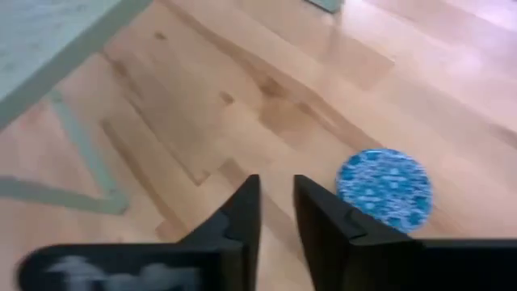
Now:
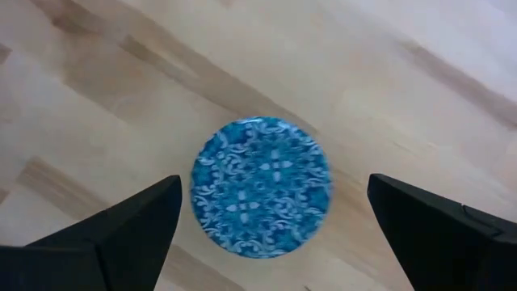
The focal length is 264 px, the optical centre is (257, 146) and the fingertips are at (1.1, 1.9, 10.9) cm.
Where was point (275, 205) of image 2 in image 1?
[391, 202]
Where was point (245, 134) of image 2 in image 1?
[376, 156]
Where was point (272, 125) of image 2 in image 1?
[394, 154]
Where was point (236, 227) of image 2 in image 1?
[363, 210]
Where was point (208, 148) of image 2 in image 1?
[352, 160]
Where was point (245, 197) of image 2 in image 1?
[370, 193]
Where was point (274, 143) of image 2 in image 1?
[395, 164]
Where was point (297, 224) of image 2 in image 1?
[406, 216]
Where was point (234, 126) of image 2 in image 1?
[370, 150]
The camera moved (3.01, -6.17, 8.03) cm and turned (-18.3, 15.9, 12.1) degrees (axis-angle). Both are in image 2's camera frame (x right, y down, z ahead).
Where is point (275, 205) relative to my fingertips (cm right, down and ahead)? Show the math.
In image 1: (391, 202)
Lens distortion: small
Corrected for the turn = (391, 202) rotated by (18.3, -15.9, -12.1) degrees = (307, 96)
Disparity in y = 96 − 205 = -109 px
Pixels from centre = 96 − 146 = -50 px
Depth = (focal length × move down − pixels from centre × move ahead) ÷ disparity = (264 × (-6.17) − (-50) × 8.03) ÷ (-109) = (-1628.88 − (-401.5)) ÷ (-109) = -1227.38 ÷ (-109) = 11.3 cm
Right of the camera = (x − centre x) × depth ÷ focal length = (275 − 257) × 11.3 ÷ 264 = 0.8 cm
Down from the camera = (y − centre y) × depth ÷ focal length = (205 − 146) × 11.3 ÷ 264 = 2.5 cm
From the fingertips = (right, down, depth) − fingertips = (0.8, 2.5, 11.3) − (1.1, 1.9, 10.9) = (-0.3, 0.6, 0.4) cm
Between the fingers? yes
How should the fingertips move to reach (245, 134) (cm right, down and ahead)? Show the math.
In image 1: (376, 156)
Lens distortion: small
Corrected for the turn = (376, 156) rotated by (18.3, -15.9, -12.1) degrees = (290, 55)
Disparity in y = 55 − 134 = -79 px
Pixels from centre = 55 − 146 = -91 px
Depth = (focal length × move down − pixels from centre × move ahead) ÷ disparity = (264 × (-6.17) − (-91) × 8.03) ÷ (-79) = (-1628.88 − (-730.73)) ÷ (-79) = -898.15 ÷ (-79) = 11.4 cm
Right of the camera = (x − centre x) × depth ÷ focal length = (245 − 257) × 11.4 ÷ 264 = -0.5 cm
Down from the camera = (y − centre y) × depth ÷ focal length = (134 − 146) × 11.4 ÷ 264 = -0.5 cm
From the fingertips = (right, down, depth) − fingertips = (-0.5, -0.5, 11.4) − (1.1, 1.9, 10.9) = (-1.6, -2.4, 0.5) cm
Between the fingers? no
